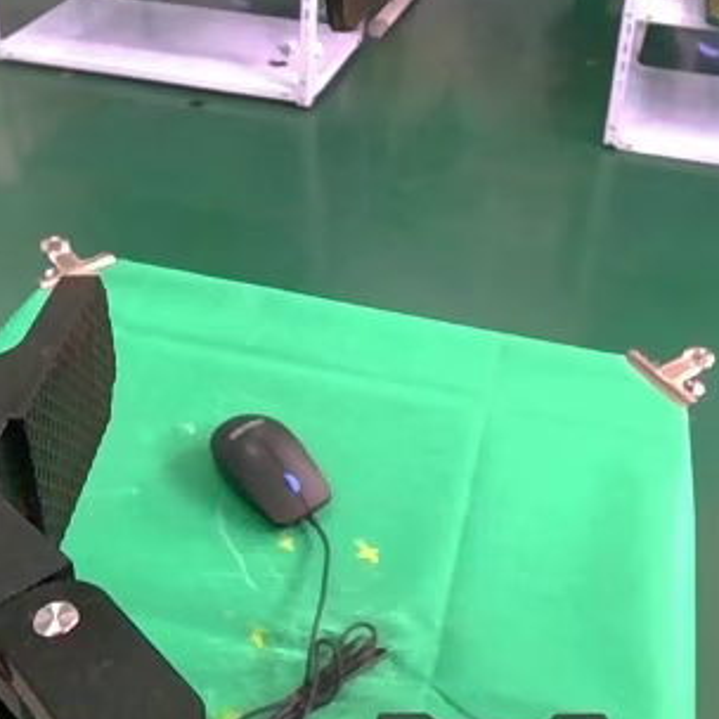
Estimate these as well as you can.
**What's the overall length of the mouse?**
Around 0.094m.

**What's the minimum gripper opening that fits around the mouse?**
Around 0.056m.

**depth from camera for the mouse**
Around 0.753m.

